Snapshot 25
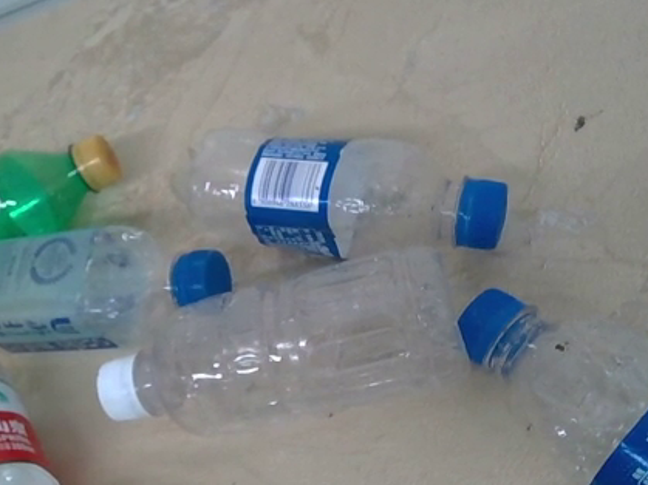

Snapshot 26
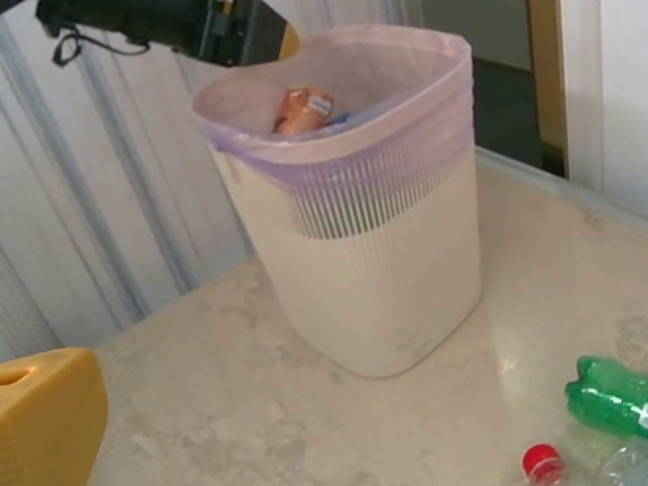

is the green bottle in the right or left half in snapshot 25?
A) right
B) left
B)
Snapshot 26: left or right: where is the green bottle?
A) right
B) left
A)
